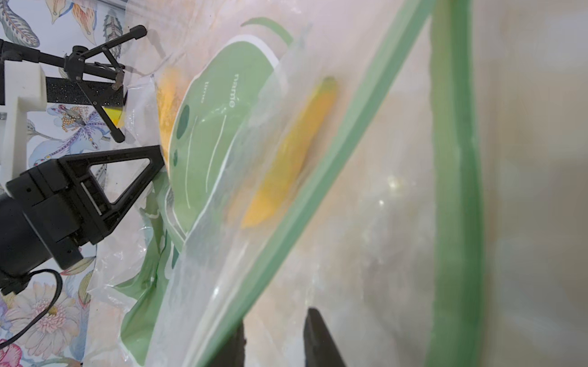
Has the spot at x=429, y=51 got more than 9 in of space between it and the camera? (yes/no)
no
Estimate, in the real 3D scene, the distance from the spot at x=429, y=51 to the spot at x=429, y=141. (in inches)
1.1
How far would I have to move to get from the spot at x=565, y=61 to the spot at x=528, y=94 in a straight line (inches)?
0.4
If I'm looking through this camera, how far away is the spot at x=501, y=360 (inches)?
3.1
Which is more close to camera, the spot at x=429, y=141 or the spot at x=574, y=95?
spot at x=574, y=95
